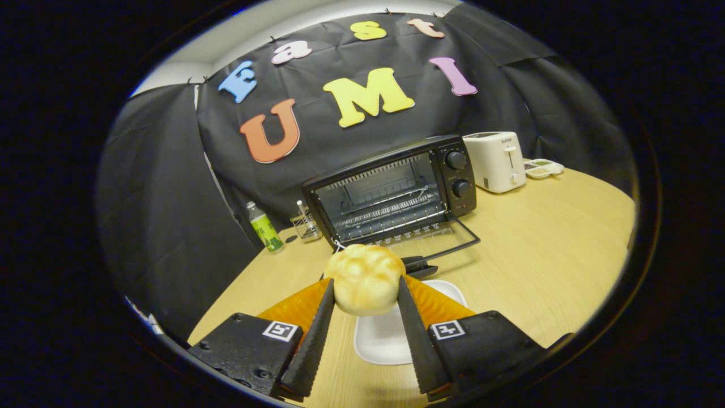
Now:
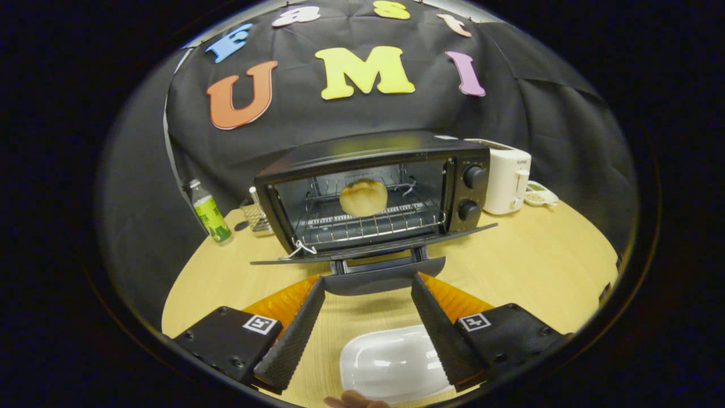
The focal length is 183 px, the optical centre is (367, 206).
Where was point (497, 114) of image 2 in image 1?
[496, 106]
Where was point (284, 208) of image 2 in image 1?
[324, 206]
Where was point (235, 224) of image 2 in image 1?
[286, 237]
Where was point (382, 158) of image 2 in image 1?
[380, 160]
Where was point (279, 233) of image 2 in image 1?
[322, 224]
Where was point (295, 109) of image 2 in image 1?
[321, 139]
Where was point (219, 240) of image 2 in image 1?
[273, 249]
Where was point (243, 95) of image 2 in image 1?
[274, 132]
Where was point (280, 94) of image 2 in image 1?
[305, 128]
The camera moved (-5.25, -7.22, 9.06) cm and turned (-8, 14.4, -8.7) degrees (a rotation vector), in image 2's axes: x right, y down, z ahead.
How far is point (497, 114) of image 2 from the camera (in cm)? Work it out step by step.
Same point in image 1: (496, 106)
Lens distortion: too large to triangulate
Estimated depth: about 60.6 cm
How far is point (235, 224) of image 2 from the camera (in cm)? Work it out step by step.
Same point in image 1: (286, 237)
Lens distortion: too large to triangulate
Estimated depth: about 45.9 cm
